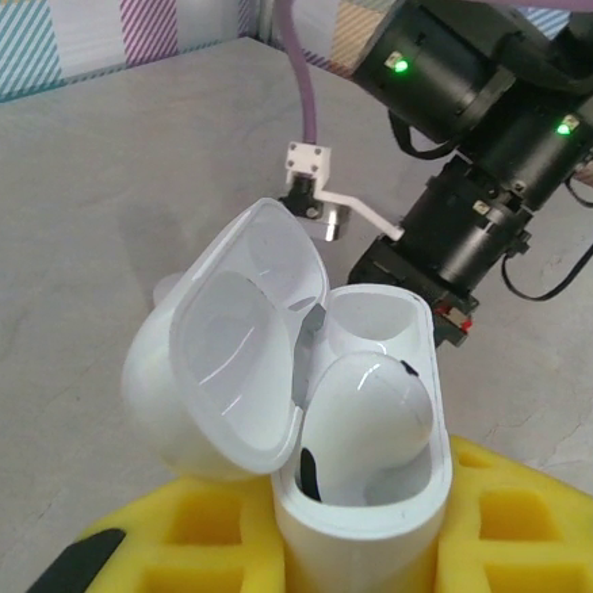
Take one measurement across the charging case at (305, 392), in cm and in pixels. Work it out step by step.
Physical size ≈ 4.0 cm
Edges: (184, 275), (441, 523)
Size in the image = √((441 − 184)² + (523 − 275)²) = 357 px
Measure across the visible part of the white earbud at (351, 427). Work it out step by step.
Physical size ≈ 1.4 cm
Edges: (306, 412), (420, 450)
Size in the image = √((420 − 306)² + (450 − 412)²) = 120 px
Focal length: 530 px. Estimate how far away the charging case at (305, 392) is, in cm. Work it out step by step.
Depth = focal length × physical size ÷ size in the image = 530 × 4.0 ÷ 357 = 5.9 cm
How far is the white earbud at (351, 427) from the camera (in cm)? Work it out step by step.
Depth = focal length × physical size ÷ size in the image = 530 × 1.4 ÷ 120 = 6.2 cm
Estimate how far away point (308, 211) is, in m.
0.294
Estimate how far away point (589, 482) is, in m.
0.326
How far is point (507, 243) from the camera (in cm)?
28.2
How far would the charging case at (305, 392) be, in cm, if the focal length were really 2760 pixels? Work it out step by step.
Depth = focal length × physical size ÷ size in the image = 2760 × 4.0 ÷ 357 = 30.9 cm
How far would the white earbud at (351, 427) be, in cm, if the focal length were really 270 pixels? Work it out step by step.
Depth = focal length × physical size ÷ size in the image = 270 × 1.4 ÷ 120 = 3.1 cm
